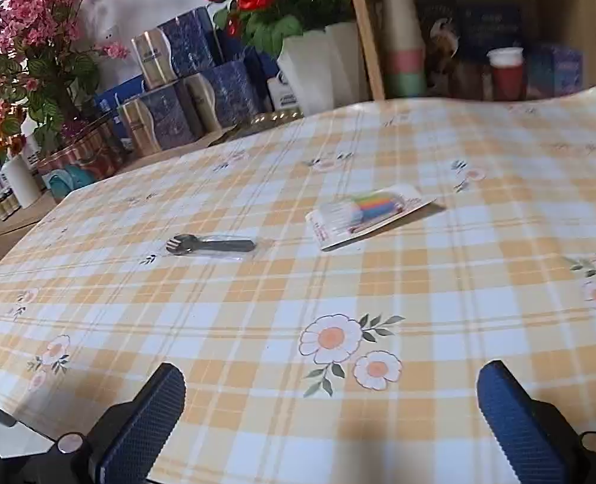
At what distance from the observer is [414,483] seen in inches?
5.21

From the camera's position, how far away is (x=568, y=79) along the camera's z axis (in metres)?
0.513

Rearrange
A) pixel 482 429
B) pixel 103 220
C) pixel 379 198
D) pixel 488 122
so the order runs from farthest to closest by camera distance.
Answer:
pixel 103 220, pixel 488 122, pixel 379 198, pixel 482 429

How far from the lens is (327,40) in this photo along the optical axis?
54.7 cm

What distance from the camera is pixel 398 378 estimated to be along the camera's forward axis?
183 millimetres

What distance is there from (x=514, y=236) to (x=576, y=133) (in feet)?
0.939

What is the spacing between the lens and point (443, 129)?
1.496 ft

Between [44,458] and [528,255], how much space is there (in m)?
0.285

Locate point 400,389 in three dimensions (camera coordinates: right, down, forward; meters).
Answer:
(0.053, 0.078, 0.177)

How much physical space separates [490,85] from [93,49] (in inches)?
44.66

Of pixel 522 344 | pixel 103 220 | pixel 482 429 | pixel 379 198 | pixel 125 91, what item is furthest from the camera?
pixel 125 91

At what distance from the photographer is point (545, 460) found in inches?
2.27

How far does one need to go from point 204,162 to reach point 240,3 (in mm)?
273

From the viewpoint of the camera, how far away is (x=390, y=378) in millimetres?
184

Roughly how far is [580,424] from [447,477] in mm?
73

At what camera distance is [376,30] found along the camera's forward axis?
53.0 cm

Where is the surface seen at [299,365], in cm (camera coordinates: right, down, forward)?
(0.0, 7.3, 20.9)

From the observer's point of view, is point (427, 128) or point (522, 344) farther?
point (427, 128)

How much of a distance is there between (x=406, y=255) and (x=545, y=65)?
61.8cm

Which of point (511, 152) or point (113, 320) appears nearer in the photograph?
point (113, 320)

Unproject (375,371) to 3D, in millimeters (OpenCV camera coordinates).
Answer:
(42, 72, 191)

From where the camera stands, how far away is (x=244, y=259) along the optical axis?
0.319 metres

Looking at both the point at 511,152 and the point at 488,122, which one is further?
the point at 488,122
